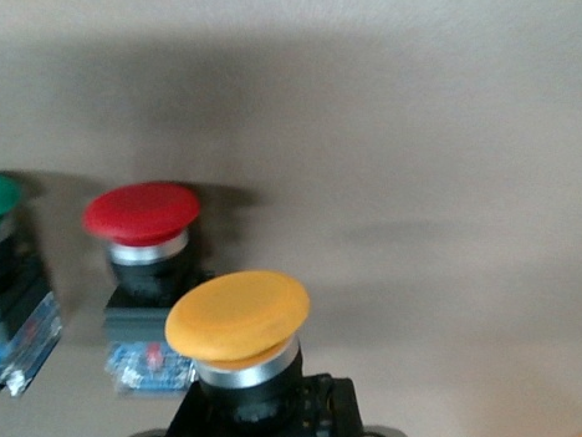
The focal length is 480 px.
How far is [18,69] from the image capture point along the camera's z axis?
172mm

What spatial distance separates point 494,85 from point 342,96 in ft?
0.177

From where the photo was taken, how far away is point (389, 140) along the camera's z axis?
178 mm

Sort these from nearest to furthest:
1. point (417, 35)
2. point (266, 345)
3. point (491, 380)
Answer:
point (266, 345)
point (417, 35)
point (491, 380)

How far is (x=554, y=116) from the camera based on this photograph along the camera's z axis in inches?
6.81

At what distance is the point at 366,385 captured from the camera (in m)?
0.220

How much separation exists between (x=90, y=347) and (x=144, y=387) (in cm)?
4.2

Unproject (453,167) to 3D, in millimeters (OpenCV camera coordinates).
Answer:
(62, -19, 181)

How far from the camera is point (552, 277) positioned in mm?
197

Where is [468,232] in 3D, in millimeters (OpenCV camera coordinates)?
(71, 6, 191)

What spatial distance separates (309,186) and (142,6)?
8.5 centimetres

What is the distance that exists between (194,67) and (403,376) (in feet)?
0.522

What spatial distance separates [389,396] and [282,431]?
0.108 metres

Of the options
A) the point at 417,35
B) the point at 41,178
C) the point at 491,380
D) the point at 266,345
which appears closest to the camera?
the point at 266,345

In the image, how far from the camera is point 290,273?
200 mm

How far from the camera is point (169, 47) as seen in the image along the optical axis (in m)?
0.168

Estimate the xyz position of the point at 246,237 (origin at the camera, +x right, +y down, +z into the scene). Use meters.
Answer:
(-0.018, 0.008, 0.195)

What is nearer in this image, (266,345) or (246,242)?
(266,345)

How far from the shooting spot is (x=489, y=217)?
0.188m

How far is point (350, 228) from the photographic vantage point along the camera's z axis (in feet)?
0.629

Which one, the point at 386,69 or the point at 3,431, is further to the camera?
the point at 3,431

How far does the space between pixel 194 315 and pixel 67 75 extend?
0.339 feet

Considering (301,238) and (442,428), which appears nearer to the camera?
(301,238)
